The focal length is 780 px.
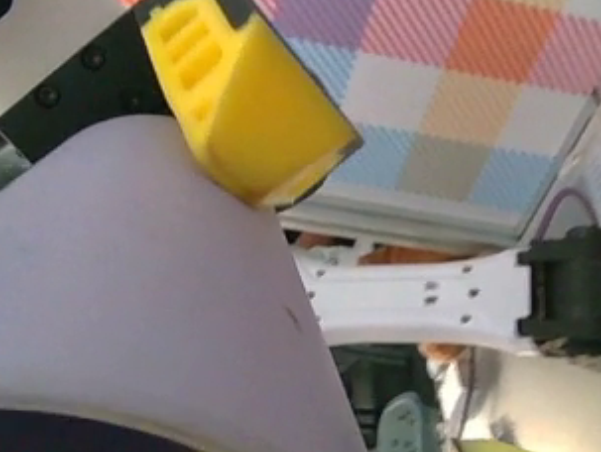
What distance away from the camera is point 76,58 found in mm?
205

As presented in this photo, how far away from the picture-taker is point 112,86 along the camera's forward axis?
20.9 cm

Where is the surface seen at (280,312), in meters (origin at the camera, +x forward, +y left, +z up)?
(0.100, 0.002, -0.011)

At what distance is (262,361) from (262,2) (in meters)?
0.668

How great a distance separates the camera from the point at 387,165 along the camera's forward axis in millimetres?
853

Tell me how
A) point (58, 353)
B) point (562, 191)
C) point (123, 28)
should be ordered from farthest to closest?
point (562, 191) > point (123, 28) > point (58, 353)

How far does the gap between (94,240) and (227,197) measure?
0.044 metres

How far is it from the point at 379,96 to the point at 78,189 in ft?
2.274

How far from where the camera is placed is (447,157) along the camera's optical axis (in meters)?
0.841

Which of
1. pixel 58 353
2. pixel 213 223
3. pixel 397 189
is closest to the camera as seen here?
pixel 58 353

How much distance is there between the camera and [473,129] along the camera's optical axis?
81.2 cm

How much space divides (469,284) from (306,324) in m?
0.431

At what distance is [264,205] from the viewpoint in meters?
0.147

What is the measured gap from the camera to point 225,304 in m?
0.091

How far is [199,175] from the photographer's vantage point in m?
0.137

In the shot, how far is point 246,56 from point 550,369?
27.88 inches

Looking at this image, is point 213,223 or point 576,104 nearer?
point 213,223

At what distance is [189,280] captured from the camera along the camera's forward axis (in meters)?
0.093

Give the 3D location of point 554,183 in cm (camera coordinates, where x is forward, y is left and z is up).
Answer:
(83.8, -27.9, 4.7)

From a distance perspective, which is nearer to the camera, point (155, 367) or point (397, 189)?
point (155, 367)

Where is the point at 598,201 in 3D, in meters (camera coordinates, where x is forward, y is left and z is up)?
(0.737, -0.289, 0.024)

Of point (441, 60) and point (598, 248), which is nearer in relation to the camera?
point (598, 248)

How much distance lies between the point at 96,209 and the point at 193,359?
0.118ft
